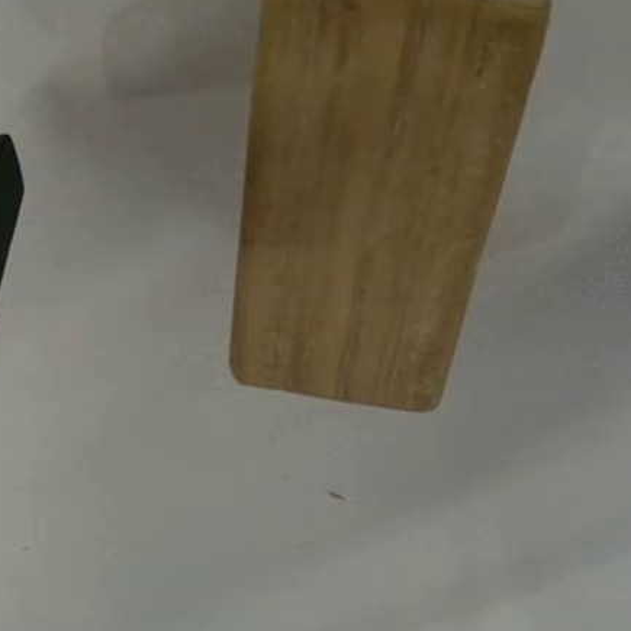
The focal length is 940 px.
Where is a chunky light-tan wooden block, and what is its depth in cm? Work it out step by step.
Position in the image: (385, 164)
Edges: (249, 130), (506, 169)
Span in the image = √((506 - 249)² + (169 - 130)²) = 260 px
Real span ≈ 2.8 cm
Distance = focal length · real span / span in the image = 940 · 2.8 / 260 = 10.1 cm
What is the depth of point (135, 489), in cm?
18.7
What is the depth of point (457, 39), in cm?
9.4
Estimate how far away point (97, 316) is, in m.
0.16
